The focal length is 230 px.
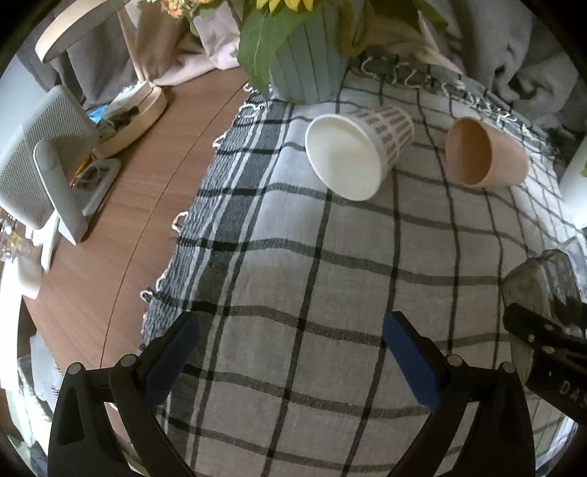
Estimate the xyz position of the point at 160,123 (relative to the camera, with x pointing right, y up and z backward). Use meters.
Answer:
(-0.215, 0.207, -0.284)

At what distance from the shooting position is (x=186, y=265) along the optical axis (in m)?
0.178

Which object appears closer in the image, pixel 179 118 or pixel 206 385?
pixel 206 385

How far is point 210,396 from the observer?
0.447 ft

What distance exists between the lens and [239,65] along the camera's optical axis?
1.096 feet

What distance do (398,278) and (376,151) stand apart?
9.4 cm

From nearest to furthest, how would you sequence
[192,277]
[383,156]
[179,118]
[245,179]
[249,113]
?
1. [383,156]
2. [192,277]
3. [245,179]
4. [249,113]
5. [179,118]

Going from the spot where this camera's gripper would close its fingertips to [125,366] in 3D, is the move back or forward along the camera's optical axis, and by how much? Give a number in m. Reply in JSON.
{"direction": "back", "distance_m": 0.073}

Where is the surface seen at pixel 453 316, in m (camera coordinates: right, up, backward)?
(0.131, -0.054, -0.141)

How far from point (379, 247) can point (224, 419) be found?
0.591 feet

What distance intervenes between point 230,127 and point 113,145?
0.211 m

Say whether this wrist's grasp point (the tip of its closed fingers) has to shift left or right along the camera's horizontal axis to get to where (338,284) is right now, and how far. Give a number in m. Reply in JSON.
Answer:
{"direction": "right", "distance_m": 0.034}

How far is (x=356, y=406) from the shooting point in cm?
12.6

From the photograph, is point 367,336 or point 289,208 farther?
point 289,208

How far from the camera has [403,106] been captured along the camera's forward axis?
0.787 ft

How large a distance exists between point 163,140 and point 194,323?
0.949 ft

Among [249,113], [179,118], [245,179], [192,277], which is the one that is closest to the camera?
[192,277]

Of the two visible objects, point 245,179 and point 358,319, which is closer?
point 358,319

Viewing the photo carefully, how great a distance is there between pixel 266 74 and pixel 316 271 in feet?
0.530

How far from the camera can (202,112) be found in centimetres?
27.5

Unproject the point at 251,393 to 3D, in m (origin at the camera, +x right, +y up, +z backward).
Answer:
(-0.028, -0.103, -0.136)

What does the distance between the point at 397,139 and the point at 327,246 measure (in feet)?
0.346

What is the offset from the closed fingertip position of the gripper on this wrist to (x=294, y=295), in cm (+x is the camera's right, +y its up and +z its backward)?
(0.3, 0.1, -2.9)

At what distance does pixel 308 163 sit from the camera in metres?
0.201

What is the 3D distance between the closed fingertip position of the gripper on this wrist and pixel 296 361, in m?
0.045

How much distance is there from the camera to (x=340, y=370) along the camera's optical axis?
13.8 cm

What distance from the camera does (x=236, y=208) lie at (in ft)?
0.632
